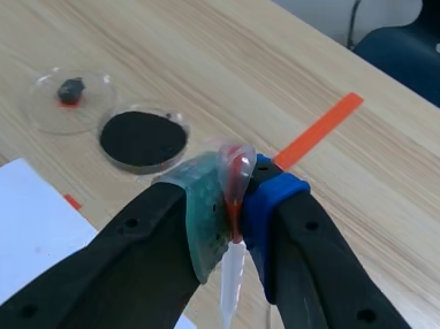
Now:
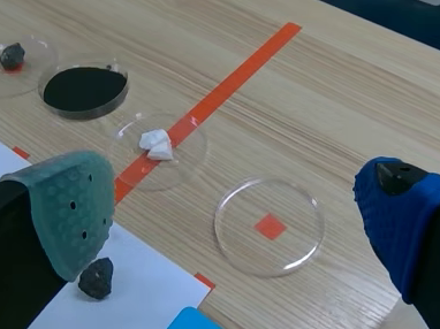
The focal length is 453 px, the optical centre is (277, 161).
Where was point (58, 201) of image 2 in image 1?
on the gripper
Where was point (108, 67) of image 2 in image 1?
[168, 115]
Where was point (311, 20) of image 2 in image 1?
[373, 92]
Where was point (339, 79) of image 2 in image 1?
[398, 166]
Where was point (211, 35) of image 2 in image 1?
[273, 95]
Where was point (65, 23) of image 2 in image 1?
[125, 57]
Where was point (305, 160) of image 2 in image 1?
[362, 253]
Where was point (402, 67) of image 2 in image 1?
out of view
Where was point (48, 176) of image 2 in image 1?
on the gripper
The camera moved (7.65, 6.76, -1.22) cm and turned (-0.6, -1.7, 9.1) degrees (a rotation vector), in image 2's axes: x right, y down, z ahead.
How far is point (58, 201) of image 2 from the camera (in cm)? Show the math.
In image 1: it moves with the camera, so can't triangulate
Depth by eye ≈ 10.7 cm
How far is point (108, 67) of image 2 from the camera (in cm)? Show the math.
In image 1: (168, 115)
Lens distortion: small
Without the rotation = (168, 115) rotated by (0.6, 1.7, -9.1) degrees = (176, 127)
Parallax in x = 176 − 108 = 68 px
Pixels from centre = 176 − 277 = -101 px
Depth = (focal length × move right − pixels from centre × move ahead) / parallax = (453 × 7.65 − (-101) × (-1.22)) / 68 = (3465.45 − 123.22) / 68 = 3342.23 / 68 = 49.2 cm
